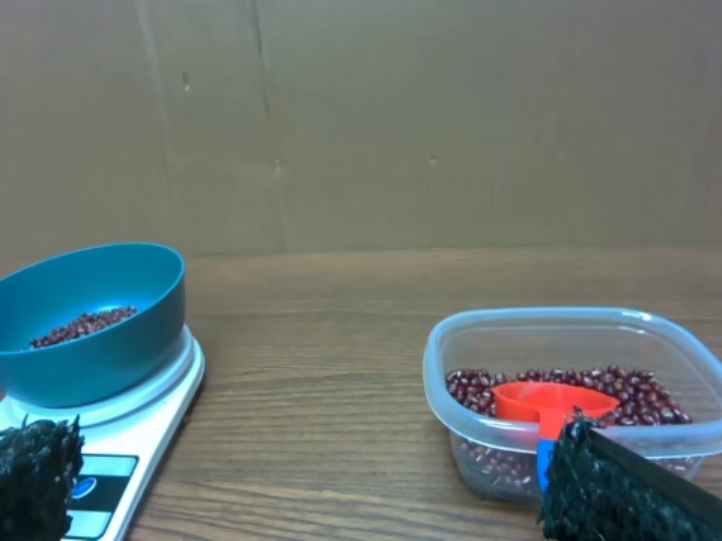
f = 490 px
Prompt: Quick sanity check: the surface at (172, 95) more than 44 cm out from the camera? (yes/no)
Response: yes

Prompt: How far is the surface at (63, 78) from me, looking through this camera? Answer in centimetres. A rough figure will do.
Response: about 58 cm

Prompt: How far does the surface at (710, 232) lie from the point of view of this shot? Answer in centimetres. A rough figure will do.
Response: about 59 cm

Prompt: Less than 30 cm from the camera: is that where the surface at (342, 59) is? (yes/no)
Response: no

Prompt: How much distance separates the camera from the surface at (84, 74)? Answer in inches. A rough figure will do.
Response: about 23 in

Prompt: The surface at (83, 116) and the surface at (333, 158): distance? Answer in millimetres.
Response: about 328 mm

